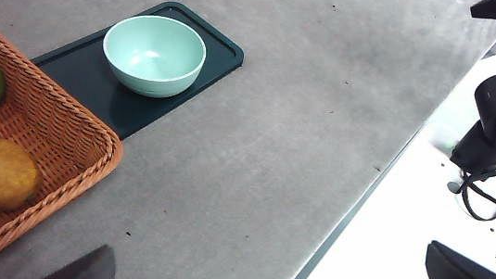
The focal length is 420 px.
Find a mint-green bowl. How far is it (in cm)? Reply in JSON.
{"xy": [155, 55], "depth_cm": 58.1}
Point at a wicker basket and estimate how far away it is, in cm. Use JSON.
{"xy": [76, 150], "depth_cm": 44.5}
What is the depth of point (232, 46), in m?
0.636
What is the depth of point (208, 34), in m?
0.645
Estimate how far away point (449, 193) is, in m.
0.558
